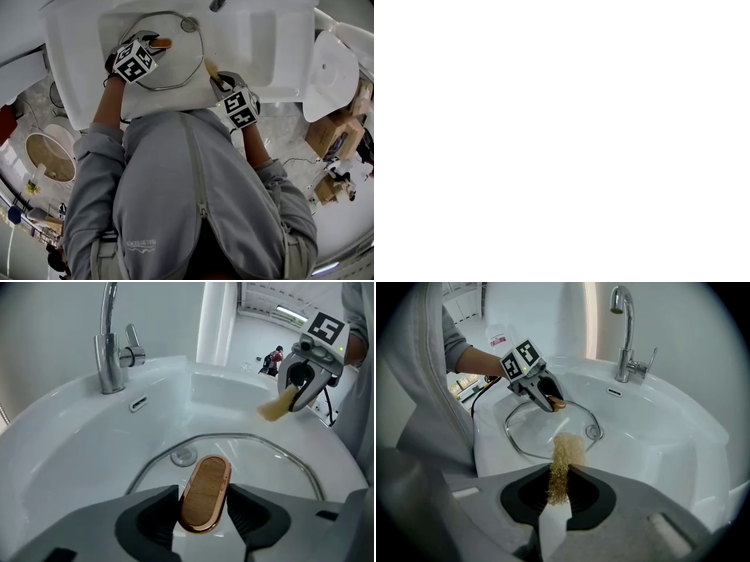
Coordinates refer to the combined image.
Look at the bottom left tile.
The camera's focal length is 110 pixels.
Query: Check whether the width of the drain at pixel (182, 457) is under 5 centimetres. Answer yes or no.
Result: no
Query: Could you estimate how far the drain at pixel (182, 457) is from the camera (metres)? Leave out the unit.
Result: 0.252
